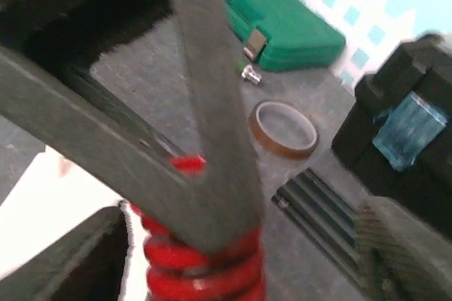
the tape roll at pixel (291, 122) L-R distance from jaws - right: 8 cm
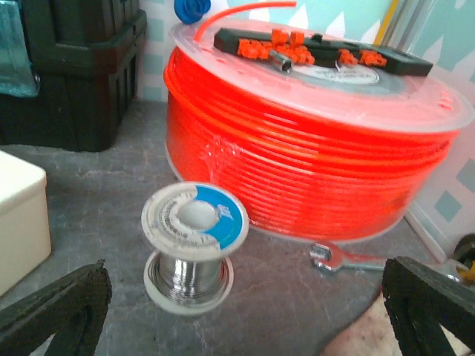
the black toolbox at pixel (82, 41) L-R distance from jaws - left: 12 cm
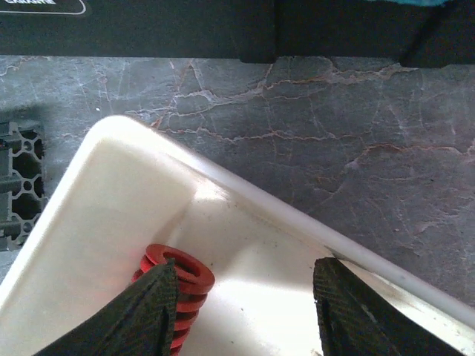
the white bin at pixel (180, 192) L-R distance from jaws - left: 2 cm
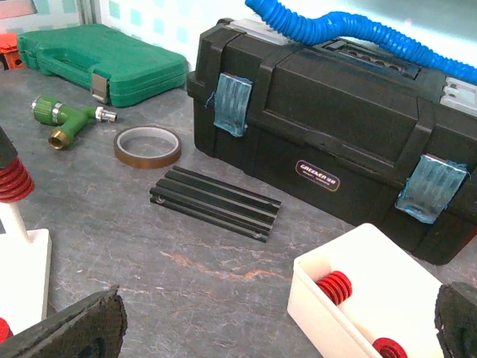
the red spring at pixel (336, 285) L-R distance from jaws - right: 7 cm
